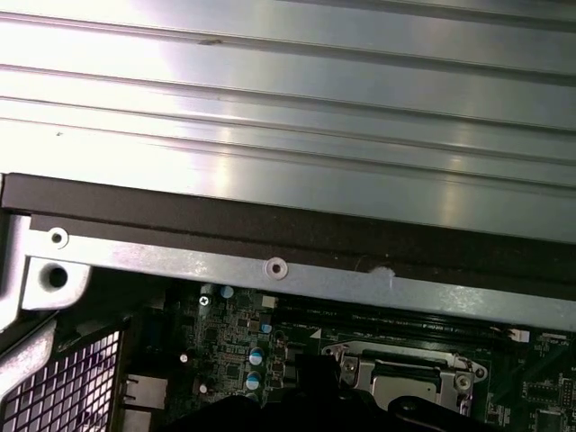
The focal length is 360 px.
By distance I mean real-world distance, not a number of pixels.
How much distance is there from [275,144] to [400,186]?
3.61 inches

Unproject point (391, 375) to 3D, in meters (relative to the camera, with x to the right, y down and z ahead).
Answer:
(0.063, 0.094, 0.215)

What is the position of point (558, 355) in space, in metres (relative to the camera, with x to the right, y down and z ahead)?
(0.169, 0.083, 0.219)

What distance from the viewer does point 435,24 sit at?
0.25 meters

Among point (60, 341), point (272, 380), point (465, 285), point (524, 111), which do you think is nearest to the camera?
point (465, 285)

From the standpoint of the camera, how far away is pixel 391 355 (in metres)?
0.22

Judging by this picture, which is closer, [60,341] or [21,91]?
[60,341]

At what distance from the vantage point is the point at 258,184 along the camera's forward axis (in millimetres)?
252

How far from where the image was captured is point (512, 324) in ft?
0.25

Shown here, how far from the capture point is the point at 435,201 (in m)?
0.25

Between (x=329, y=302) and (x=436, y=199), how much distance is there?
0.10 metres

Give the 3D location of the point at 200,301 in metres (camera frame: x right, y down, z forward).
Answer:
(-0.055, 0.051, 0.226)

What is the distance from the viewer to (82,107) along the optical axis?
25.8 centimetres

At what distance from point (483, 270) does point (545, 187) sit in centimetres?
21.4

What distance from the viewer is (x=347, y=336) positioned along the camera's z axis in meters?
0.22

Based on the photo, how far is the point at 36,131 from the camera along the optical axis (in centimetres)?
26.0

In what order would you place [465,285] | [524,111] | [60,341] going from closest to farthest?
[465,285] < [60,341] < [524,111]

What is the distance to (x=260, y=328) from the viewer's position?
22.4 cm

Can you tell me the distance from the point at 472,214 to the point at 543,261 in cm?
18.3

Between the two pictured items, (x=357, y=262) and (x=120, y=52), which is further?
(x=120, y=52)

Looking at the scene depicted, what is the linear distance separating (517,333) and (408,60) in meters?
0.19

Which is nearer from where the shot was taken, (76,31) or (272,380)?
(272,380)

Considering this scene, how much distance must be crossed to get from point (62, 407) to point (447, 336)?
0.21 metres
